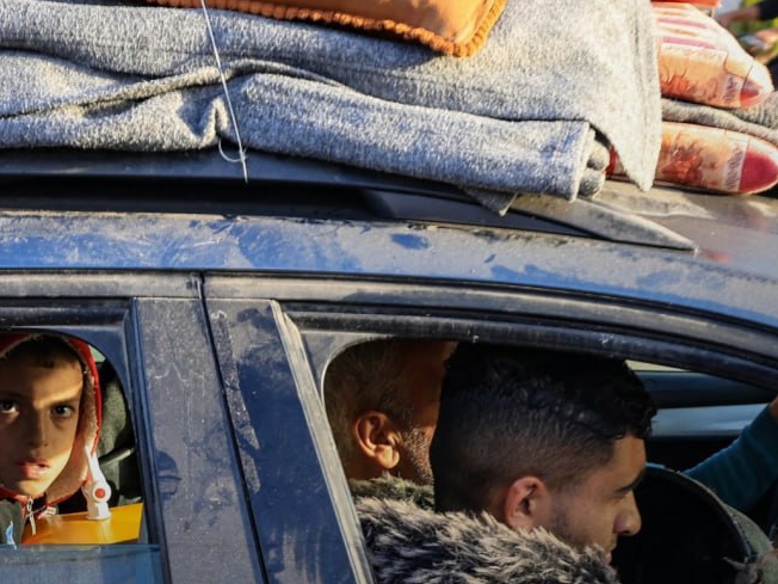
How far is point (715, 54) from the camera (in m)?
2.119
